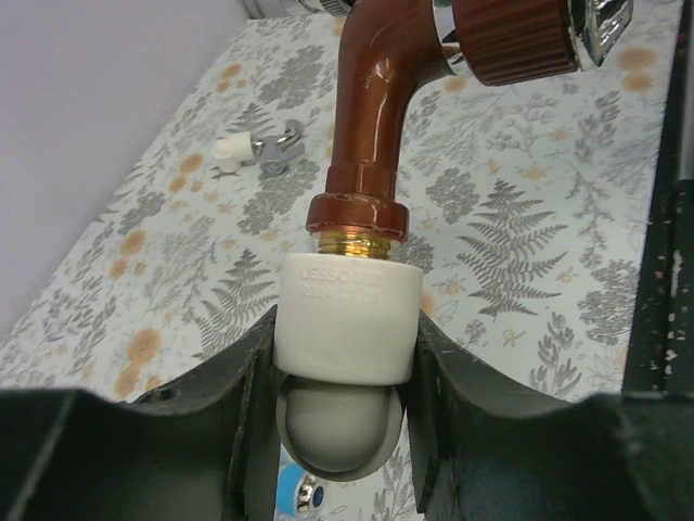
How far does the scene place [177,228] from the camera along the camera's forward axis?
57.5 centimetres

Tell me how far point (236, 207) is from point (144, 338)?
195 mm

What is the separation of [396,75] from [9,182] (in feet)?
2.103

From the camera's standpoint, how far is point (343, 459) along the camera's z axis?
0.342 feet

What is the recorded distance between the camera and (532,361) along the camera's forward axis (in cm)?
35.0

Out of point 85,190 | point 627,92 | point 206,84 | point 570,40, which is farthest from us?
point 206,84

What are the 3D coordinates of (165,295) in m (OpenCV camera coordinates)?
(-0.230, 0.042, 0.518)

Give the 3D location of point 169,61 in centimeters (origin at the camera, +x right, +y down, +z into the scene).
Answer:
(-31.5, -34.3, 72.1)

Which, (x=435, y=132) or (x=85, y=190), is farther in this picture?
(x=85, y=190)

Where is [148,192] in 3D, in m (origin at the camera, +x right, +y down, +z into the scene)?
(-0.310, -0.104, 0.638)

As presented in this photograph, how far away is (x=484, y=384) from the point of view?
0.082 meters

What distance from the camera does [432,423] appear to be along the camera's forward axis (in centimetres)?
9.1

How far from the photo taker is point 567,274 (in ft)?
1.241

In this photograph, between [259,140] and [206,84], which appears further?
[206,84]

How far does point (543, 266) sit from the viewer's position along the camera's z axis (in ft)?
1.276

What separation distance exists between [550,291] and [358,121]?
0.322 m

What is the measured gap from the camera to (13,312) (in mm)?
581

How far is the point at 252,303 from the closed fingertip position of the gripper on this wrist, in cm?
34.1

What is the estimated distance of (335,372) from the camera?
9.9 centimetres

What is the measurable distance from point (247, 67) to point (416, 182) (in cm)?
43.3

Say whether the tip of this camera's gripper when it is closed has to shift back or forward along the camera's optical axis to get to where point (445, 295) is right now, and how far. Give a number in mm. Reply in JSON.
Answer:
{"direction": "forward", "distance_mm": 255}

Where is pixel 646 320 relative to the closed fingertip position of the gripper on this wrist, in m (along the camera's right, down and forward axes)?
(0.240, 0.028, 0.191)

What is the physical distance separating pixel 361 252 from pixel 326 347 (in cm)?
2.5

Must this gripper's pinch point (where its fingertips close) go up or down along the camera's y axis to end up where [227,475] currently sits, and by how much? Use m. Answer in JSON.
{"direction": "down", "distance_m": 0.020}

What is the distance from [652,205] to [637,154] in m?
0.060

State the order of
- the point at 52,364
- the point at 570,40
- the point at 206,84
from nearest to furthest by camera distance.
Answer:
the point at 570,40
the point at 52,364
the point at 206,84

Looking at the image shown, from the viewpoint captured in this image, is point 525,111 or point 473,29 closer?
point 473,29
